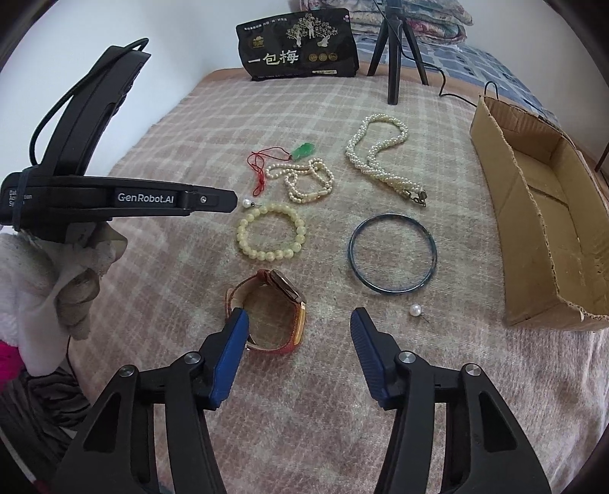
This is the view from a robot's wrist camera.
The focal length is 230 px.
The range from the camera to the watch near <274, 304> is 0.17 m.
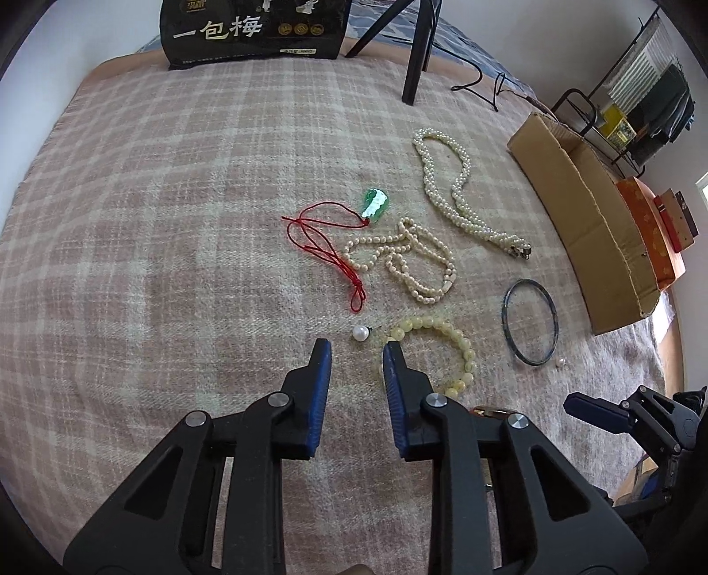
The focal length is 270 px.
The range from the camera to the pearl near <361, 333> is 0.14 m.
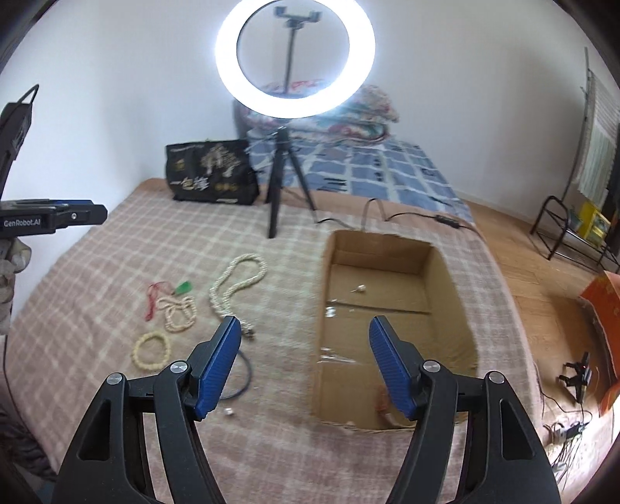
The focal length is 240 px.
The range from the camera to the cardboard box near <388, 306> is 0.30 m.
